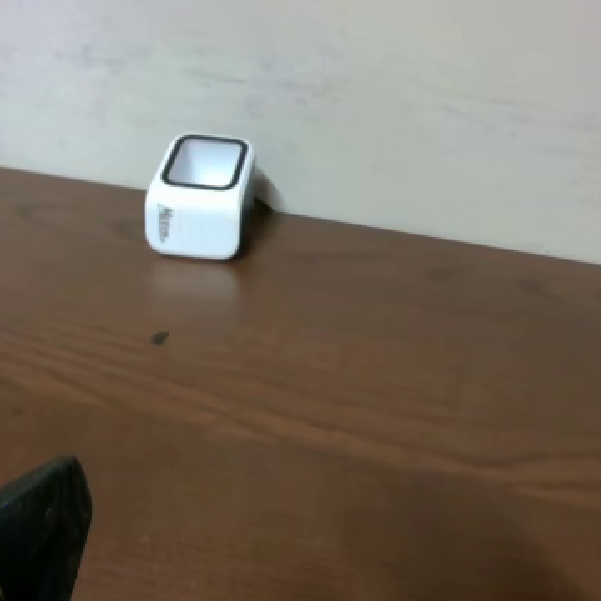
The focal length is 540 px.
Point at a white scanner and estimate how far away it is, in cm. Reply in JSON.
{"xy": [197, 201], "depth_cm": 47.2}
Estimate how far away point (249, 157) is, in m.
0.515
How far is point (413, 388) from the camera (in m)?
0.373
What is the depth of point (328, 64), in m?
0.523
